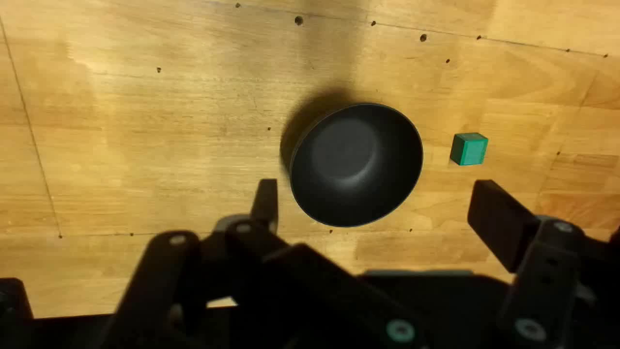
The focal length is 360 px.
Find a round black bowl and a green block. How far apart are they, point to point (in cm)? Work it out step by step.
Round black bowl: at (357, 164), depth ≈ 48.5 cm
Green block: at (469, 149), depth ≈ 48.7 cm
Difference in the image plane ≈ 15.5 cm
Depth difference = 48.7 - 48.5 = 0.2 cm
Total distance = sqrt(difference in the image plane^2 + depth difference^2) = sqrt(15.5^2 + 0.2^2) = 15.5 cm
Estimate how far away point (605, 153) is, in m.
0.558
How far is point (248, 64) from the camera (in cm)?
41.0
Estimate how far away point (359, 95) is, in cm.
44.8
